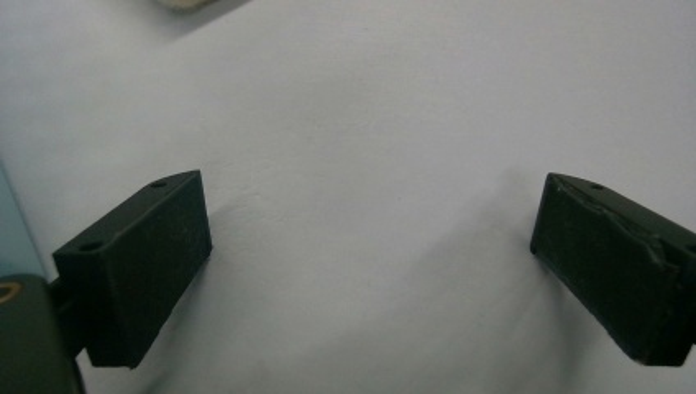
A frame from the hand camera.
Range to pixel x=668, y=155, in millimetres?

around 115 mm

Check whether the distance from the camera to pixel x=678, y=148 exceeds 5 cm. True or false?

true

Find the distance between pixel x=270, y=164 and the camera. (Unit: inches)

around 4.4 in

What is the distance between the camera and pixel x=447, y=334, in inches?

around 3.6 in

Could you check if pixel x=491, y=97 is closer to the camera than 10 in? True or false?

true

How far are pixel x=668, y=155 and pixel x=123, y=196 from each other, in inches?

around 6.8 in

